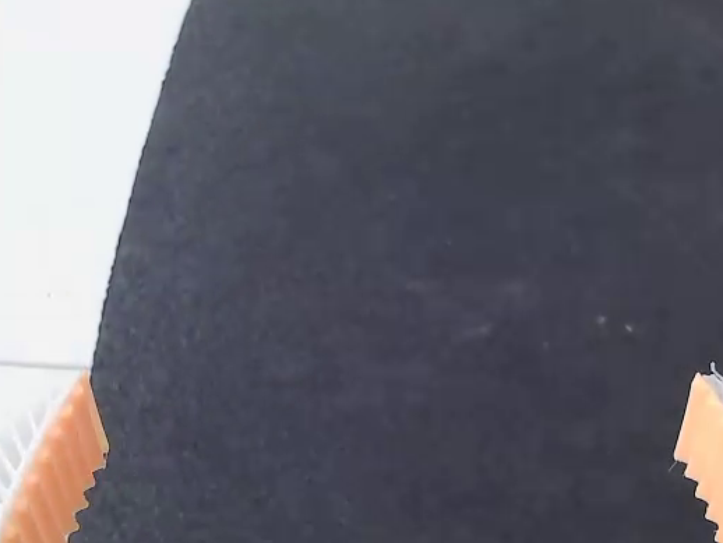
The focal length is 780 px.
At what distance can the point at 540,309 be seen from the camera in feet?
1.374

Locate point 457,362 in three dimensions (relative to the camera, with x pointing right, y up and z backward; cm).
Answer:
(5.1, -4.8, -40.7)

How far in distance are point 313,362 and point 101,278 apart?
153 mm

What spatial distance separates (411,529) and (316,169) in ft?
0.760

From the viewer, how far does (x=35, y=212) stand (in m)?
0.497

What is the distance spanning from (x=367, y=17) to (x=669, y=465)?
38.5cm

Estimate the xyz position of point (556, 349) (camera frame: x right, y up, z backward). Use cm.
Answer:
(10.5, -4.2, -40.6)

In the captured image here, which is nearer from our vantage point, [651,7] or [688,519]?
[688,519]

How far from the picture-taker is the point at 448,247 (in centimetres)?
44.5

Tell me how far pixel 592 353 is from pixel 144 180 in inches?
11.89

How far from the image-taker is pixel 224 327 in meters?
0.428

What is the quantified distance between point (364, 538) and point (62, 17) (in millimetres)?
517

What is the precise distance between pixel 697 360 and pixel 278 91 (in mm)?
327

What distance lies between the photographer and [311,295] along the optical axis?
0.435m

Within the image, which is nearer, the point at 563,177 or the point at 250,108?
the point at 563,177

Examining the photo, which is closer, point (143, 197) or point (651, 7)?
point (143, 197)

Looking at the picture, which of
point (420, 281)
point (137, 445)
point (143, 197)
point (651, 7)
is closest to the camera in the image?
point (137, 445)

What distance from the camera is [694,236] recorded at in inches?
17.15

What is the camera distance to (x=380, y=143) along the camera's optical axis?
0.489 metres

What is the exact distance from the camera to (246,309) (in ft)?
1.421

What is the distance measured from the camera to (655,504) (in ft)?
1.166

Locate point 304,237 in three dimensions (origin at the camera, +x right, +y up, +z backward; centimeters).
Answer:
(-3.3, 2.0, -45.5)

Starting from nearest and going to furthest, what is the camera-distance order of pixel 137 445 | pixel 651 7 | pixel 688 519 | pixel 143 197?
pixel 688 519, pixel 137 445, pixel 143 197, pixel 651 7
